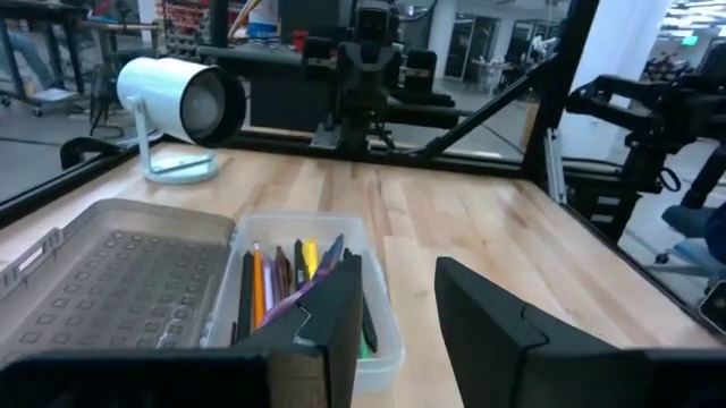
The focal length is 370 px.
Along the tool axis, the yellow highlighter sits beyond the tool tip by 0.286m.
To center on the yellow highlighter, the arm must translate left.
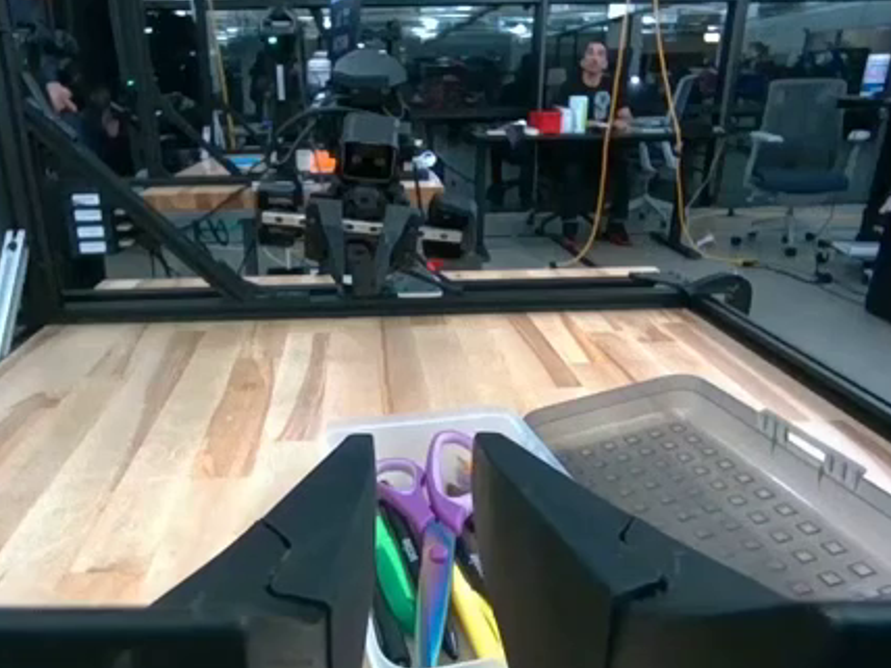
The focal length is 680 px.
Along the tool axis, the green pen sits beyond the tool tip by 0.198m.
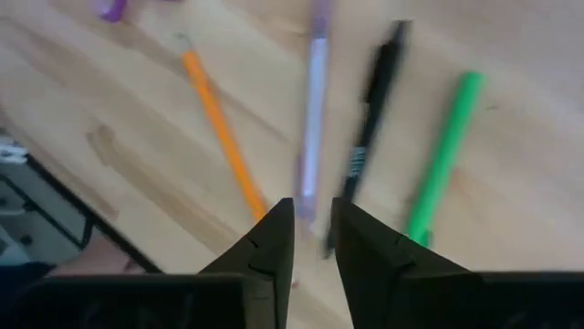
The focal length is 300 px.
Along the tool axis, the black pen at x=390, y=53 sits beyond the tool tip by 0.059m.
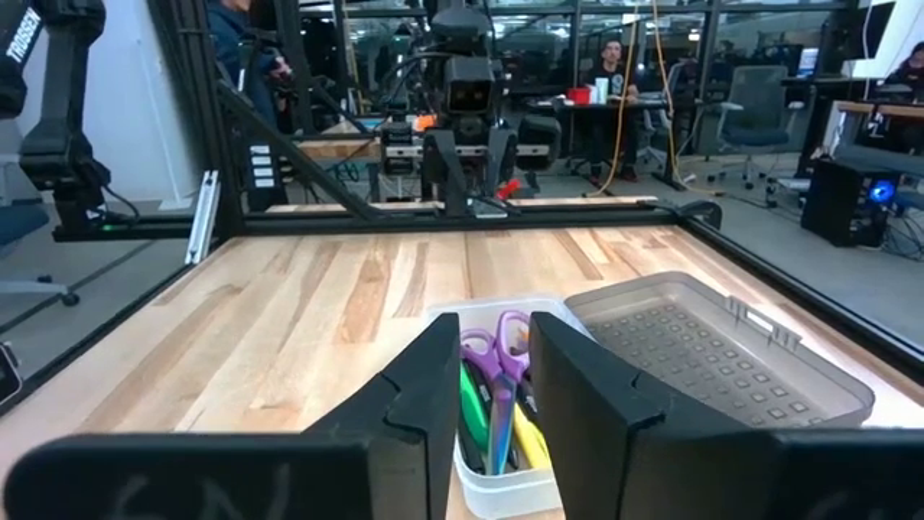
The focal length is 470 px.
Along the tool axis, the purple-handled scissors at x=501, y=363 sits beyond the tool tip by 0.246m.
